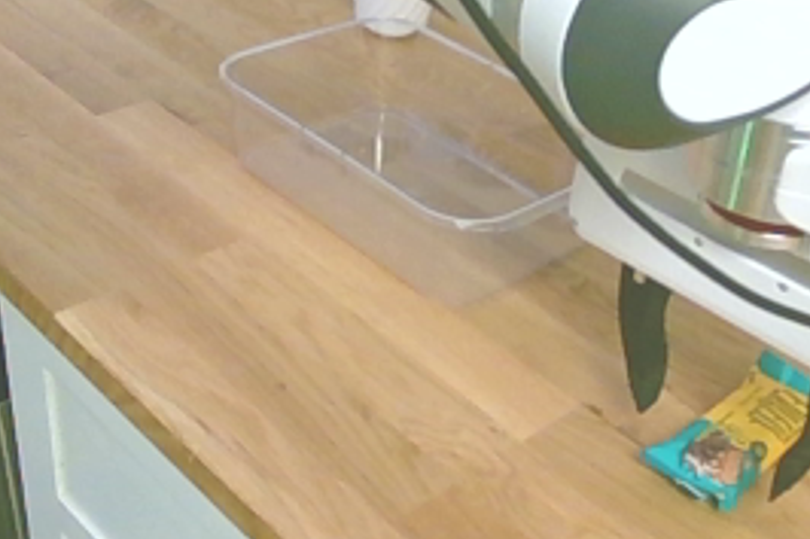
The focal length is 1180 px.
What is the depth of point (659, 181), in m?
0.539
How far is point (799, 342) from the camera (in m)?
0.516
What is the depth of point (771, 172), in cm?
45.7
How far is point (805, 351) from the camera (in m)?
0.516
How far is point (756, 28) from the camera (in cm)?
37.2
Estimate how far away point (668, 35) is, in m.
0.362
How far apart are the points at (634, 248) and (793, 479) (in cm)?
13.6
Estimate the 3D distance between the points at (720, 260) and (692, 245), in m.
0.015
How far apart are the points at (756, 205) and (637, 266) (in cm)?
11.6
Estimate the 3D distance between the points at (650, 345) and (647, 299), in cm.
2.7
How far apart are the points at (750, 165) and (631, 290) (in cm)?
14.1
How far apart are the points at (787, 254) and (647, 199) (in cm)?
7.4
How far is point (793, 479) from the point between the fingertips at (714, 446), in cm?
5.5
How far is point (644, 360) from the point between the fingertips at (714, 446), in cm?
5.9
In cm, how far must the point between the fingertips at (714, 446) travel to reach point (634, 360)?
6.1
